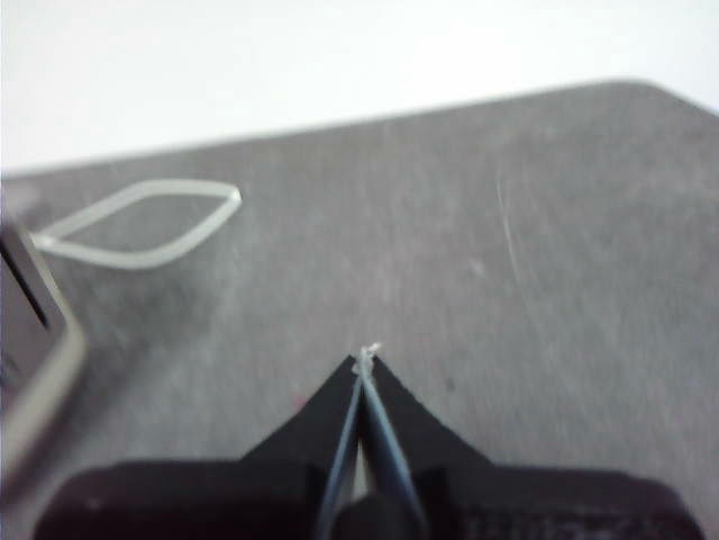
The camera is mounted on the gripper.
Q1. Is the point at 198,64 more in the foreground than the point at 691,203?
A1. no

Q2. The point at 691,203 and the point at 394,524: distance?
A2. 17.6 inches

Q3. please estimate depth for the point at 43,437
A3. 11.4 inches

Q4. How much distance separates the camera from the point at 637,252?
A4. 15.1 inches

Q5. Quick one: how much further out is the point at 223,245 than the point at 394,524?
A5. 15.4 inches

